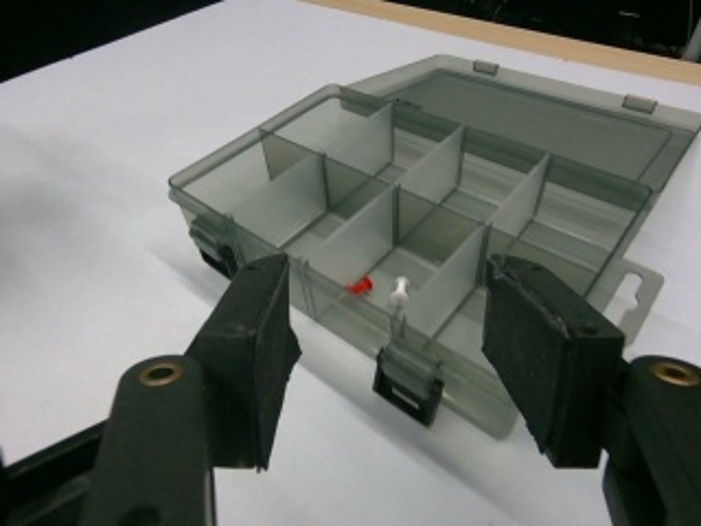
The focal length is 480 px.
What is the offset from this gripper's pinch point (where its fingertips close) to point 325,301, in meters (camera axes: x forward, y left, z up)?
(0.086, 0.019, -0.010)

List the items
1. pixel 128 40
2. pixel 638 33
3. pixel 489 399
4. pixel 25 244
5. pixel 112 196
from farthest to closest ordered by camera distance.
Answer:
pixel 638 33 → pixel 128 40 → pixel 112 196 → pixel 25 244 → pixel 489 399

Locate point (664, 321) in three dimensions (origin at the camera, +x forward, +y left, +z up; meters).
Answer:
(0.214, -0.142, -0.026)

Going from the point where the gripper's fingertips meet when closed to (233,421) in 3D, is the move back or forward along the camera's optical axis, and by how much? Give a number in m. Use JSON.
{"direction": "back", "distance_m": 0.045}

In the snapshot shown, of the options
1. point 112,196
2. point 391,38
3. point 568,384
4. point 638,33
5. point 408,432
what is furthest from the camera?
point 638,33

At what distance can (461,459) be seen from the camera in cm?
17.7

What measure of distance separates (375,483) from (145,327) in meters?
0.13

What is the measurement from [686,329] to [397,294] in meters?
0.13

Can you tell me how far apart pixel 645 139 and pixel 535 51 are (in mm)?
186

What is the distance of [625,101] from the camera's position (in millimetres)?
329

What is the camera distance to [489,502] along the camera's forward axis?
0.17 metres

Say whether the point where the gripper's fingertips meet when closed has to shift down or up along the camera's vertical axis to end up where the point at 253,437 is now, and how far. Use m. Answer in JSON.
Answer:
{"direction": "down", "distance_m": 0.018}

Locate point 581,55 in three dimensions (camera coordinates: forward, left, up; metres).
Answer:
(0.435, -0.212, 0.190)

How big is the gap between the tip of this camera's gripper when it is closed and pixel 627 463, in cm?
6.1

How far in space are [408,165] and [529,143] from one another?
83 millimetres

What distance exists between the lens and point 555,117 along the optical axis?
1.089 feet

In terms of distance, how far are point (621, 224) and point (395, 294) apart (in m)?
0.12

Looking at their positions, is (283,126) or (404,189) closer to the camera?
(404,189)

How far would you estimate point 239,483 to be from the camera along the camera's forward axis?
176 mm

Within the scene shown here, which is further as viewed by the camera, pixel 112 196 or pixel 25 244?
pixel 112 196

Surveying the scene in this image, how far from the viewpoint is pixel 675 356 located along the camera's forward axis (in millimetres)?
201

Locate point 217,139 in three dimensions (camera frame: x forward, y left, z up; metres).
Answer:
(0.347, 0.097, 0.090)

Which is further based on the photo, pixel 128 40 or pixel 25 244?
pixel 128 40

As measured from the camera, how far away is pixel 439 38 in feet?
1.48

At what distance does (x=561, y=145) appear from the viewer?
0.31m

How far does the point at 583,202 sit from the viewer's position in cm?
24.5

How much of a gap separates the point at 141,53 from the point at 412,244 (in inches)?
15.01
